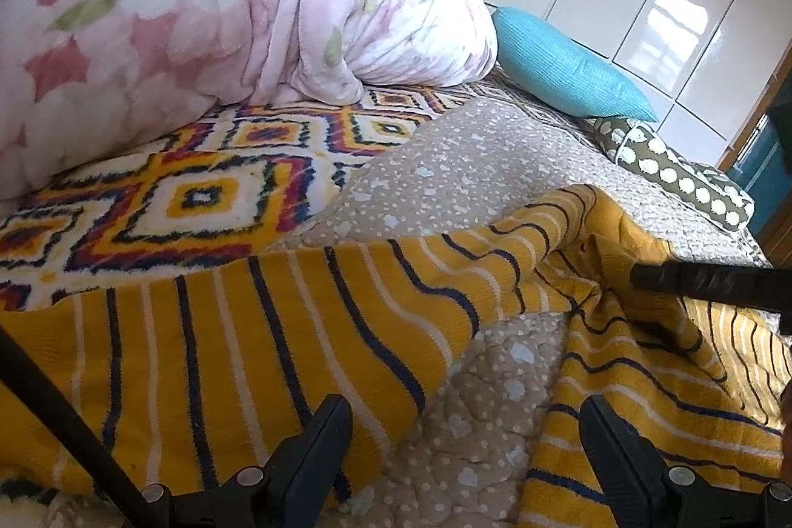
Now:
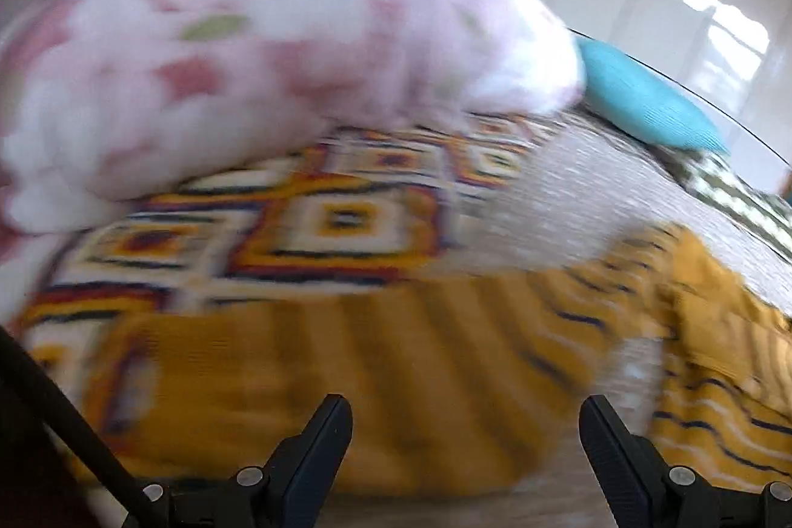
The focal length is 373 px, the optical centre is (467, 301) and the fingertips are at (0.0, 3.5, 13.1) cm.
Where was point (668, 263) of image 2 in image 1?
[572, 226]
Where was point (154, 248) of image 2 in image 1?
[20, 246]
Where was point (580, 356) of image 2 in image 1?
[437, 339]
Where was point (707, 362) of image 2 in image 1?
[621, 339]
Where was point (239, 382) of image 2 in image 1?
[67, 378]
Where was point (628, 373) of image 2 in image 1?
[511, 356]
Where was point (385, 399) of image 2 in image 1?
[191, 393]
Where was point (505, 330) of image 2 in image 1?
[351, 309]
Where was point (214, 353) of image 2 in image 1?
[46, 350]
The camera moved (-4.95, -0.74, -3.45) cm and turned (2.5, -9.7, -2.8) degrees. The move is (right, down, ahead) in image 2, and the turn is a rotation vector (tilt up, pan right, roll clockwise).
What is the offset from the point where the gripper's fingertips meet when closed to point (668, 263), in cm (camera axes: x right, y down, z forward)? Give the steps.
Match in image 1: (572, 226)
Lens distortion: too large to triangulate
Depth ≈ 29.7 cm
Right of the camera ≈ 18.0 cm
Down from the camera ≈ -3.4 cm
From the fingertips = (right, down, depth) - fingertips = (18.0, -3.4, 29.7) - (0.0, 3.5, 13.1) = (18.0, -6.9, 16.6) cm
Is that point where the fingertips would close? no
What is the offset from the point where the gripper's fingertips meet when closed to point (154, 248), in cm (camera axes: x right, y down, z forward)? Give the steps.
Match in image 1: (20, 246)
Lens distortion: too large to triangulate
Depth ≈ 17.7 cm
Right of the camera ≈ -20.3 cm
Down from the camera ≈ -3.4 cm
From the fingertips = (right, down, depth) - fingertips = (-20.3, -3.4, 17.7) - (0.0, 3.5, 13.1) = (-20.3, -6.9, 4.6) cm
Is that point where the fingertips would close? no
